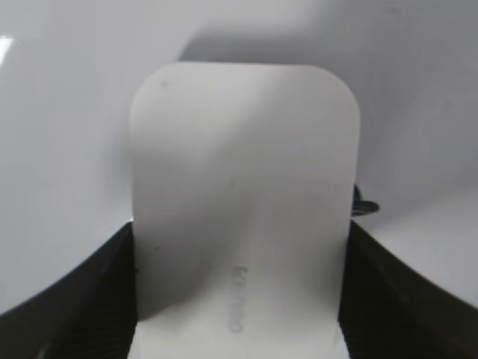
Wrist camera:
horizontal and vertical TCP correction for the eraser at [240, 187]: Right: 1 mm, up: 29 mm
the small black stroke at [364, 203] left-right offset from the jaws: Right: 55 mm
fingers to the small black stroke at [364, 203] forward along the gripper's pointing direction: 35 mm
